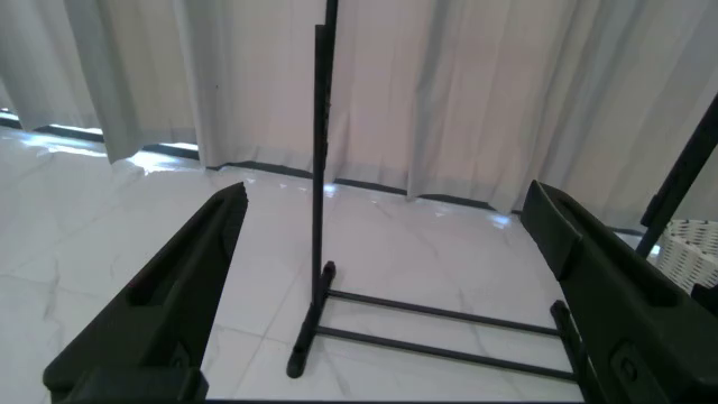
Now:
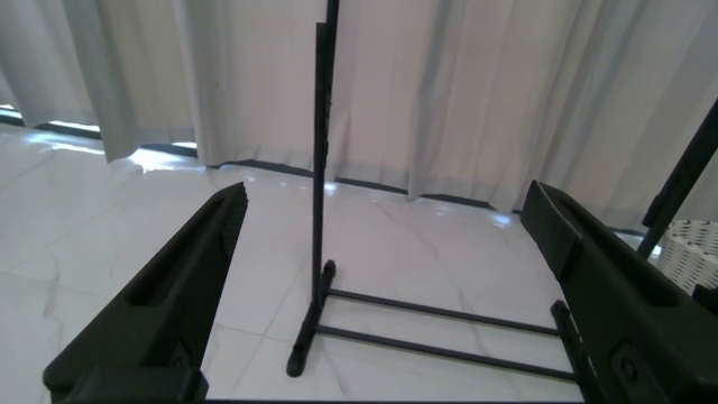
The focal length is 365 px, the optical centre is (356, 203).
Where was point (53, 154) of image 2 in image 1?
[52, 156]
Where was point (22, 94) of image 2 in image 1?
[19, 97]
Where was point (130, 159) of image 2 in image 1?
[131, 161]
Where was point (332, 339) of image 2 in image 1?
[332, 340]
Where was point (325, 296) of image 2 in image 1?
[325, 297]
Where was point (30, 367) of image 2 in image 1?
[30, 369]
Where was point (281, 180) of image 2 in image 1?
[280, 181]
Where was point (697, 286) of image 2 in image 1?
[695, 285]
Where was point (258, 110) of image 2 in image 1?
[257, 112]
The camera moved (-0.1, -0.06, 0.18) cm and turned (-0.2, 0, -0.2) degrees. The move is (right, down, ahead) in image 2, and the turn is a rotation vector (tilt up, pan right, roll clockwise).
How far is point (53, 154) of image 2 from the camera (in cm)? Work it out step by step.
Same point in image 1: (52, 156)
Lens distortion: small
With the camera's turn undone = (52, 156) rotated by (0.2, 0, 0.2) degrees = (52, 154)
Parallax in x = 52 - 53 = -1 px, too small to triangulate
Estimated depth ≈ 166.2 cm
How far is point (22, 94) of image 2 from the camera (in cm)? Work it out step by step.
Same point in image 1: (19, 97)
Lens distortion: small
With the camera's turn undone = (19, 97) rotated by (0.2, 0, 0.2) degrees = (19, 94)
Parallax in x = 19 - 22 = -3 px, too small to triangulate
Estimated depth ≈ 182.4 cm
